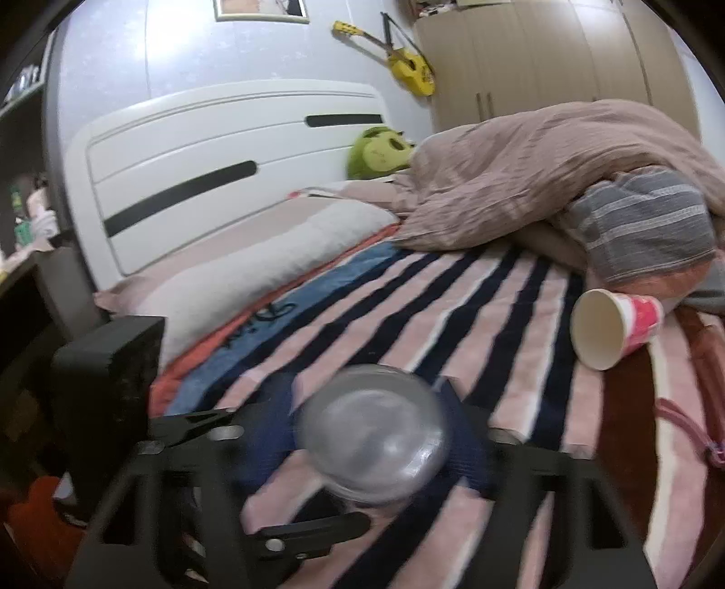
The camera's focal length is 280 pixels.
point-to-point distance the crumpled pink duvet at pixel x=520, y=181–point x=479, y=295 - 242 millimeters.
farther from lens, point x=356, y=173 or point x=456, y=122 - Point x=456, y=122.
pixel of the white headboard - x=226, y=181
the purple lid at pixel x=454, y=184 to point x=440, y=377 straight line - Can't see any purple lid.
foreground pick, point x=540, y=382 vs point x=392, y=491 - Point x=392, y=491.
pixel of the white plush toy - White plush toy not found.
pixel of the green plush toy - x=378, y=152
